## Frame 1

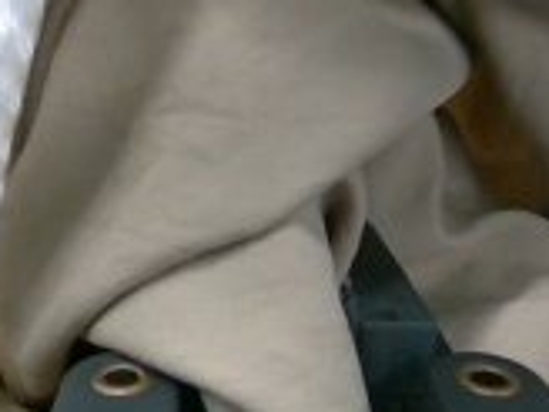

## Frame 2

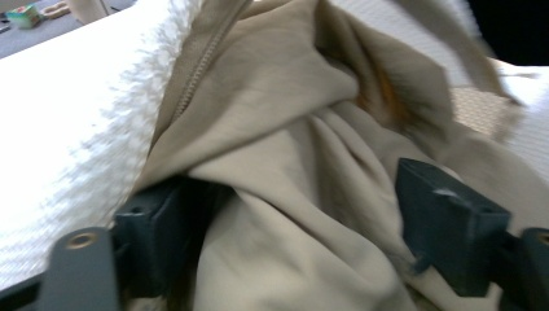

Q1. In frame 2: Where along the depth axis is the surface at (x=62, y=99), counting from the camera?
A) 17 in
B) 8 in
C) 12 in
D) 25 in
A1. C

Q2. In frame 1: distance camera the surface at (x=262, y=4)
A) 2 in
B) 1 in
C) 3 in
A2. C

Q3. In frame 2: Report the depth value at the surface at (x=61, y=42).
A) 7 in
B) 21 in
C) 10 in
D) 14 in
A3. D

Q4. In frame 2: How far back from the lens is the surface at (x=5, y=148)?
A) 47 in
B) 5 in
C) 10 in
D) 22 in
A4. C

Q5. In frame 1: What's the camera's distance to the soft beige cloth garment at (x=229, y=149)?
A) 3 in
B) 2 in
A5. A

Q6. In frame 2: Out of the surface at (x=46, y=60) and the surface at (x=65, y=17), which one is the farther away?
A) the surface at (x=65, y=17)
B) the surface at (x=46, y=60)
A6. A

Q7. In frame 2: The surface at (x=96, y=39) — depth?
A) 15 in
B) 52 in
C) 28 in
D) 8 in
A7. A

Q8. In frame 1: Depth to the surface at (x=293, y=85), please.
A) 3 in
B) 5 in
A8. A

